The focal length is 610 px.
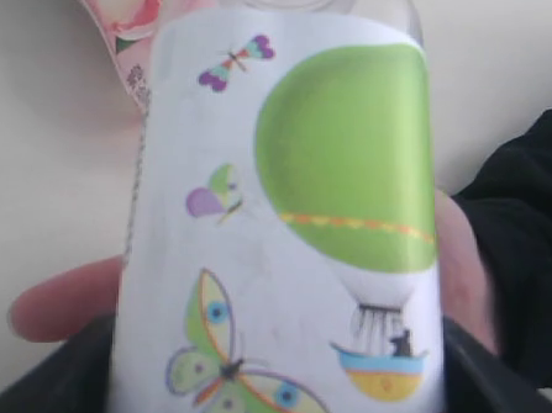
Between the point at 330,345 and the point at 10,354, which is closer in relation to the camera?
the point at 330,345

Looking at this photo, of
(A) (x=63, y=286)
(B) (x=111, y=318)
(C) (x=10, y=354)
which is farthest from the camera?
(C) (x=10, y=354)

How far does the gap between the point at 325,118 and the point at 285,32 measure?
0.019m

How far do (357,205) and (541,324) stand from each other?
8.47 inches

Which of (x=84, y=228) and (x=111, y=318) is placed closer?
(x=111, y=318)

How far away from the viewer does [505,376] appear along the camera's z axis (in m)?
0.094

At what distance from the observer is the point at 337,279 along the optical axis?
93mm

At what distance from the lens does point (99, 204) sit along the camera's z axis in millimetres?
262

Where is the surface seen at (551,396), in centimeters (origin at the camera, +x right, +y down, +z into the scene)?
(16.2, 11.2, 36.3)

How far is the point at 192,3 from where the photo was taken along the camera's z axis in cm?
11.6

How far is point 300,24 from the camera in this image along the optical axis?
0.110m

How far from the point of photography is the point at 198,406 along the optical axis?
84 millimetres

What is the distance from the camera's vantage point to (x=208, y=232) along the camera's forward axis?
0.095 metres

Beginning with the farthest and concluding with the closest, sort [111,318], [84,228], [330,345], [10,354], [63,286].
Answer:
[84,228] > [10,354] > [63,286] > [111,318] > [330,345]

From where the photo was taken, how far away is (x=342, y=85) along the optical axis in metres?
0.106

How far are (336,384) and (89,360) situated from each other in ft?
0.125

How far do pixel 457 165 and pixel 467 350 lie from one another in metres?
0.318

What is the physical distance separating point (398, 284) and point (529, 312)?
20.8 centimetres

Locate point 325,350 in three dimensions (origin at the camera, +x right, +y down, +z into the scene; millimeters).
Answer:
(7, 21, 89)

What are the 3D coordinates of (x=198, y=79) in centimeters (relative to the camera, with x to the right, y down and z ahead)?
(-1.4, -2.2, 10.7)

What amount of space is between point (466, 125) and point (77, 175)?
276 millimetres

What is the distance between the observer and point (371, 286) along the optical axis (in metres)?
0.094

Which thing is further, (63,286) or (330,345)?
(63,286)
